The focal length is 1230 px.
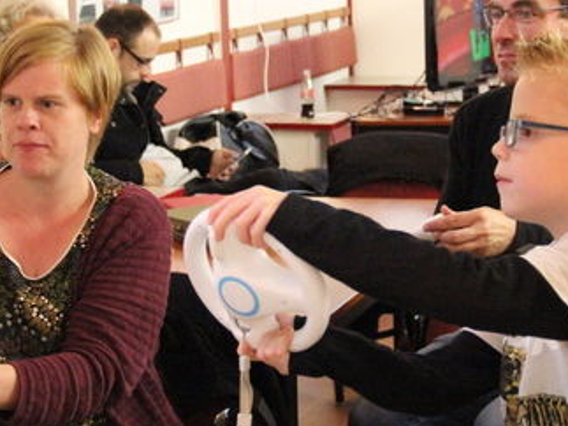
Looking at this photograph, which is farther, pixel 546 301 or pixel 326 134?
pixel 326 134

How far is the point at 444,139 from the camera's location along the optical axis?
12.4 ft

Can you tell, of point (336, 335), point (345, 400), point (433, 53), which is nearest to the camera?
point (336, 335)

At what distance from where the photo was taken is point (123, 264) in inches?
78.6

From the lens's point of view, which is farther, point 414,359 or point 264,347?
point 414,359

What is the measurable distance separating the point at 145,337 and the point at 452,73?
3.57 m

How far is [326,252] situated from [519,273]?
0.24 metres

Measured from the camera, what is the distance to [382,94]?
644 cm

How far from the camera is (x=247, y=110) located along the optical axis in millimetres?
6115

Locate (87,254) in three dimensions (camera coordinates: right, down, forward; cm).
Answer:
(-32, 7, 201)

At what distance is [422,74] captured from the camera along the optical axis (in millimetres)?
7142

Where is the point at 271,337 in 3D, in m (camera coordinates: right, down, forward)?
(-0.01, 0.15, 1.46)

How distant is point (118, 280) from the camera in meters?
1.98

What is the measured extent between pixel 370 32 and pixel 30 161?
5.70 m

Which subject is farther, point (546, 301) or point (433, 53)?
point (433, 53)

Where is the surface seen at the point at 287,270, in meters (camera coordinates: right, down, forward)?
(0.00, 0.07, 1.42)

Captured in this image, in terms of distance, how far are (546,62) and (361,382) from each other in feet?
1.63

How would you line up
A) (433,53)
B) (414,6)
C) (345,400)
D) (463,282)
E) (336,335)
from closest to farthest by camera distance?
1. (463,282)
2. (336,335)
3. (345,400)
4. (433,53)
5. (414,6)

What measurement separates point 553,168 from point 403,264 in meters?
0.29

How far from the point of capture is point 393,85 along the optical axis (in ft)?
21.8

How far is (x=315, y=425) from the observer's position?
13.2 feet

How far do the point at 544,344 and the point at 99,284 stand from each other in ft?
2.39

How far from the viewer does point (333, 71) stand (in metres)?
7.21
